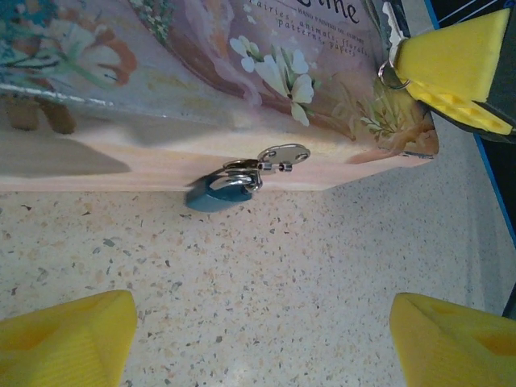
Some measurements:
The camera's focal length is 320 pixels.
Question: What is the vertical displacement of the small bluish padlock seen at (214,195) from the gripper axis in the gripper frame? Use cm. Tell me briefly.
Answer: Shift 1.0 cm up to line up.

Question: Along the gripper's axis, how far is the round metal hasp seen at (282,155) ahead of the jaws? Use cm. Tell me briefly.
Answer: 3.9 cm along the approach axis.

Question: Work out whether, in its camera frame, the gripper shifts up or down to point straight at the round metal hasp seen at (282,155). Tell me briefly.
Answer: Camera frame says up.

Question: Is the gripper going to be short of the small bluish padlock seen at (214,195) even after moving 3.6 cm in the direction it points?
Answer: yep

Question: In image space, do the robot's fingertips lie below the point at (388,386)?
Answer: Nope.

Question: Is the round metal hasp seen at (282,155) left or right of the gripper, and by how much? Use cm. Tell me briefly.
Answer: About 0.7 cm right.

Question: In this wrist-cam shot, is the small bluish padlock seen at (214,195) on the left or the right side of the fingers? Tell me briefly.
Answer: Left!

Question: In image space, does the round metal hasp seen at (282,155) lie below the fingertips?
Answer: Nope.

